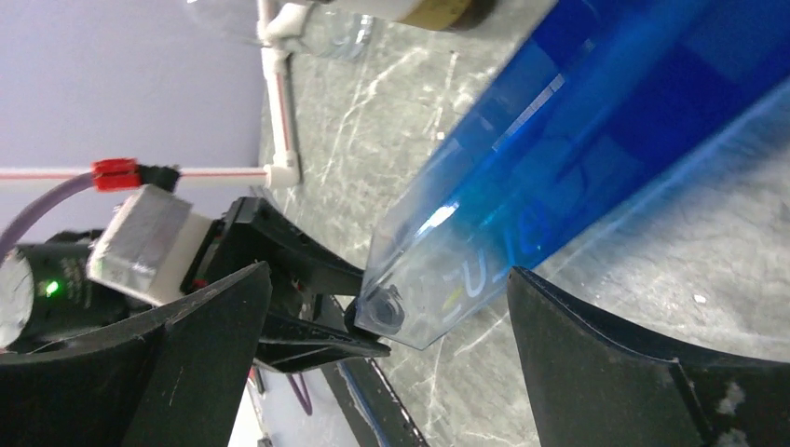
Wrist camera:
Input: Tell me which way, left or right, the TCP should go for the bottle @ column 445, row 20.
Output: right
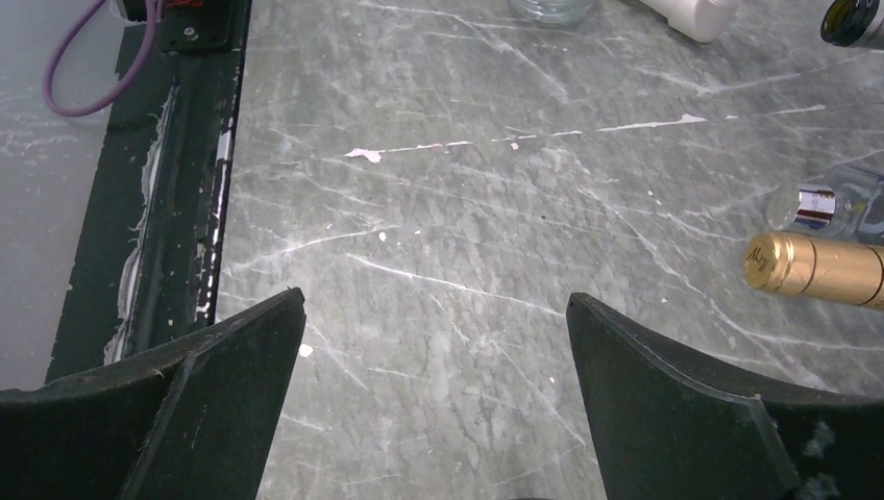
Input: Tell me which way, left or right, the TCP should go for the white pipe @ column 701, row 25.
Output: right
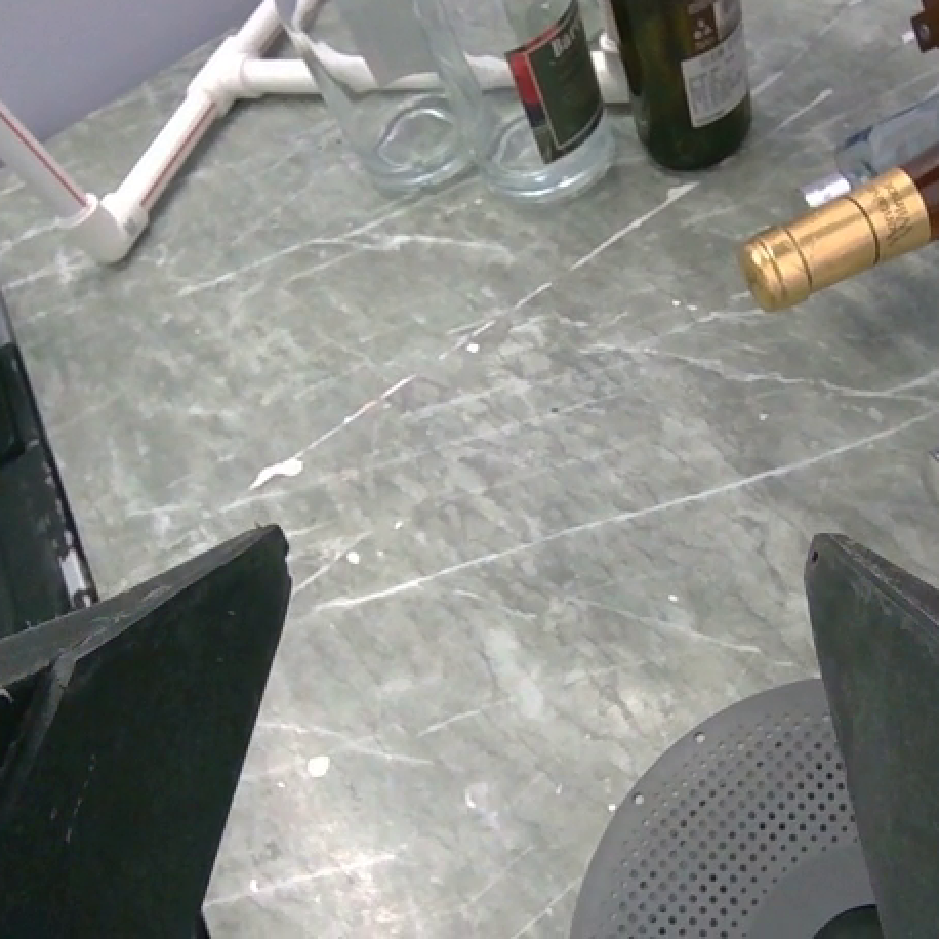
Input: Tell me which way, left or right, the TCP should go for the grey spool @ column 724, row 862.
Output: right
